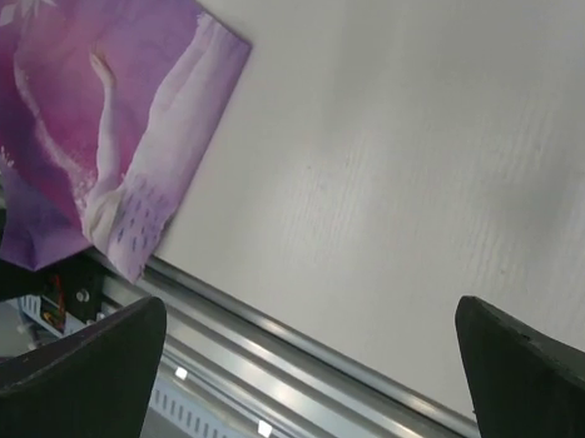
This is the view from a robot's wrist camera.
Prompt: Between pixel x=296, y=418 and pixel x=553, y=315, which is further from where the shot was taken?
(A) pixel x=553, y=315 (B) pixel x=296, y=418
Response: B

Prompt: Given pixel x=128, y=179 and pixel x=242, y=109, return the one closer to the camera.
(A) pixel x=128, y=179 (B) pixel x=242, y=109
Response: B

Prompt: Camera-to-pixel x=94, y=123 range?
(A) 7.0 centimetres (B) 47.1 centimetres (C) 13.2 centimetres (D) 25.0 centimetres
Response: B

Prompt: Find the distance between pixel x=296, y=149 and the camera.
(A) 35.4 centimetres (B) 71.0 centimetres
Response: A

